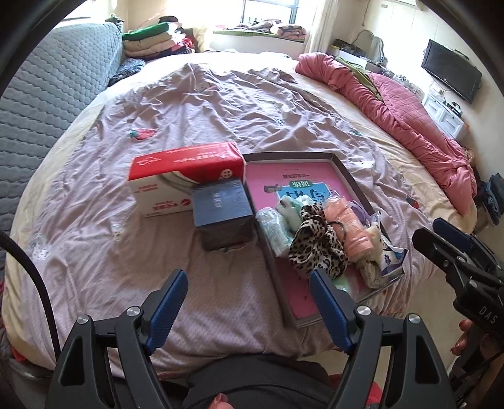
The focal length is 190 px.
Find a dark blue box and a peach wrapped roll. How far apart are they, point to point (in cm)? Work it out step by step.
Dark blue box: at (222, 214), depth: about 24.3 cm
Peach wrapped roll: at (350, 226), depth: about 23.8 cm
Gap across the image: about 17.1 cm
Depth gap = 24.3 - 23.8 = 0.5 cm
Distance = sqrt(gap across the image^2 + depth gap^2) = sqrt(17.1^2 + 0.5^2) = 17.1 cm
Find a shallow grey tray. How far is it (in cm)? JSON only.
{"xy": [351, 181], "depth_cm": 36.4}
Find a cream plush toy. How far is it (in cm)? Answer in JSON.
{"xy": [373, 254], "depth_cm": 23.8}
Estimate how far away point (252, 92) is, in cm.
62.1
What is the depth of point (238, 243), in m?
0.290
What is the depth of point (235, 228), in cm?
25.8
